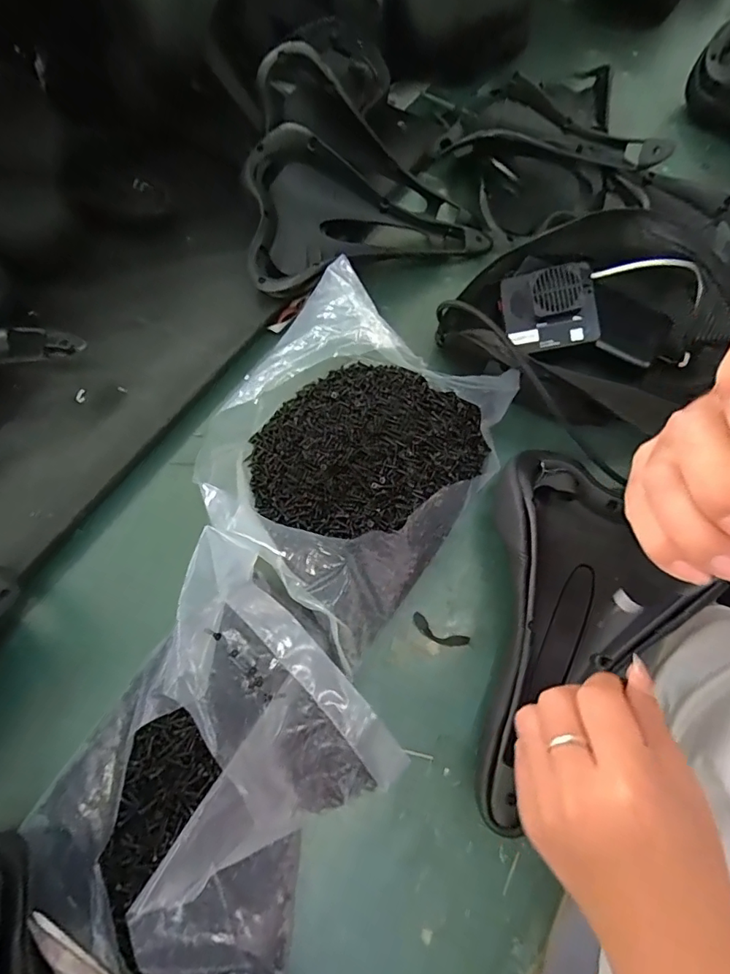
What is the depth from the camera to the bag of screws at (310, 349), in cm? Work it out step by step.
Edges: (515, 375), (323, 649)
Actual size parallel to the image plane: about 26.6 cm
Size in the image = sqrt((515 - 323)^2 + (649 - 375)^2) = 335 px
Focal length: about 490 px
Distance = focal length * actual size / size in the image = 490 * 26.6 / 335 = 38.9 cm
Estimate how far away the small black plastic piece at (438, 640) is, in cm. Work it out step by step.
Edges: (412, 617), (469, 645)
Actual size parallel to the image plane: about 4.8 cm
Size in the image = sqrt((469 - 412)^2 + (645 - 617)^2) = 64 px
Distance = focal length * actual size / size in the image = 490 * 4.8 / 64 = 36.8 cm
